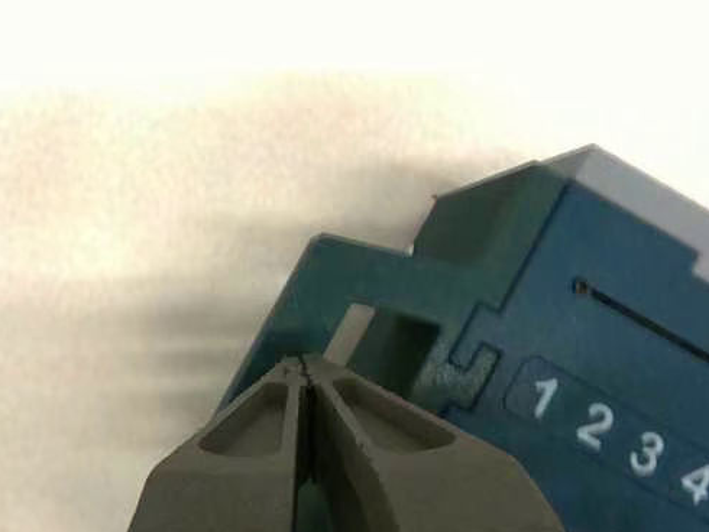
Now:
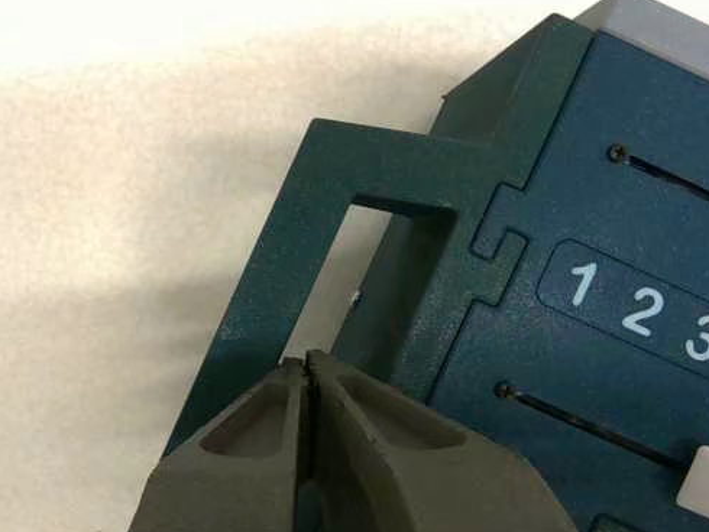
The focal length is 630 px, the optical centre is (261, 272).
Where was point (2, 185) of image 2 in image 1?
[20, 242]
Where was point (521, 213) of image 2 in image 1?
[496, 330]
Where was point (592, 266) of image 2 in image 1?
[553, 381]
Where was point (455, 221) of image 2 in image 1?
[437, 334]
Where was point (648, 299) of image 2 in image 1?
[600, 414]
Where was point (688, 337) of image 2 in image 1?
[632, 450]
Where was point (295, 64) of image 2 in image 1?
[302, 156]
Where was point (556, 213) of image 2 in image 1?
[525, 333]
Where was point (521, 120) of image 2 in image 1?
[500, 250]
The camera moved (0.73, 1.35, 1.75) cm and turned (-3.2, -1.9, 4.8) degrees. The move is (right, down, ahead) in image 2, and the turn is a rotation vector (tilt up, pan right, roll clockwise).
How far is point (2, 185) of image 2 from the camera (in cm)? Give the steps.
Match in image 1: (20, 242)
Lens distortion: small
Corrected for the turn = (20, 242) rotated by (3.2, 1.9, -4.8) degrees = (40, 226)
Shift in y = 226 - 185 = 41 px
Pixels from centre = 226 - 272 = -46 px
Depth = (focal length * move down - pixels from centre * move ahead) / shift = (630 * 1.35 - (-46) * 1.75) / 41 = (850.5 - (-80.5)) / 41 = 931 / 41 = 22.7 cm
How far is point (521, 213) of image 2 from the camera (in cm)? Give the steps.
Match in image 1: (496, 330)
Lens distortion: small
Corrected for the turn = (496, 330) rotated by (3.2, 1.9, -4.8) degrees = (522, 274)
Shift in y = 274 - 213 = 61 px
Pixels from centre = 274 - 272 = 2 px
Depth = (focal length * move down - pixels from centre * move ahead) / shift = (630 * 1.35 - 2 * 1.75) / 61 = (850.5 - 3.5) / 61 = 847 / 61 = 13.9 cm
